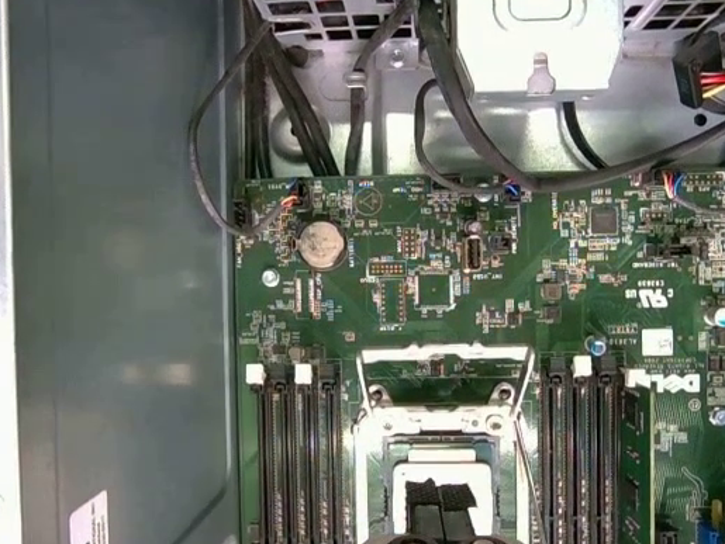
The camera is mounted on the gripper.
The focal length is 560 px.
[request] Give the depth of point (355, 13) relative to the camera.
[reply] About 0.227 metres
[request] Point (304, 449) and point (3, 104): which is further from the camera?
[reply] Point (304, 449)
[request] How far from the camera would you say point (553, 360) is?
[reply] About 0.220 metres
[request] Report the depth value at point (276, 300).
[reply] About 0.251 metres
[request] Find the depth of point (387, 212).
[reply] About 0.245 metres
